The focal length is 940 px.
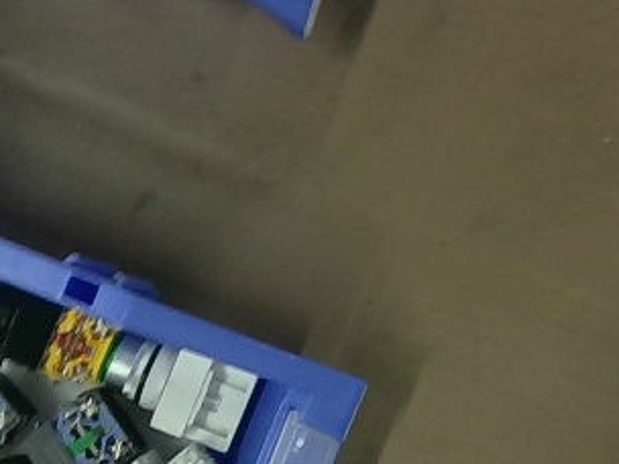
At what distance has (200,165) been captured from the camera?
459 mm

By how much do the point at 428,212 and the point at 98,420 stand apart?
0.603ft

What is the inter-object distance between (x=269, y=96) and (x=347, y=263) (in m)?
0.088

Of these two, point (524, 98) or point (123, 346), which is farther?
point (524, 98)

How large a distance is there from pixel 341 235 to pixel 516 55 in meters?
0.120

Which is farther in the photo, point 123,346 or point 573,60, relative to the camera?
point 573,60

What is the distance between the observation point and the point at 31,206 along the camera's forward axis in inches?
17.97

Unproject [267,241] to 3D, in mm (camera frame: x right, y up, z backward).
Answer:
(-20, -5, -457)

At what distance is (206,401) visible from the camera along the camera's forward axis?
1.243ft

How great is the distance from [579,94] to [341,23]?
120 millimetres

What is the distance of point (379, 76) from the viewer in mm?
463

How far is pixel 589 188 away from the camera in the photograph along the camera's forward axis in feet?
1.508

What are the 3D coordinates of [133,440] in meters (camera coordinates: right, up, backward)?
(-0.075, -0.088, -0.392)

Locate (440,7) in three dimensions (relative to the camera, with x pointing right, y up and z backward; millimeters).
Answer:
(63, 107, -466)

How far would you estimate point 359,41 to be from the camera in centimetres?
46.4

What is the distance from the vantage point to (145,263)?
45.5cm

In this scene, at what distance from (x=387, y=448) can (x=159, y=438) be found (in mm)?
114

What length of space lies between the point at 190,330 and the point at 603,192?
23.4cm

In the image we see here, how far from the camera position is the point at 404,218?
0.458 meters

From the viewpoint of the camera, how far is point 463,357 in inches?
17.83
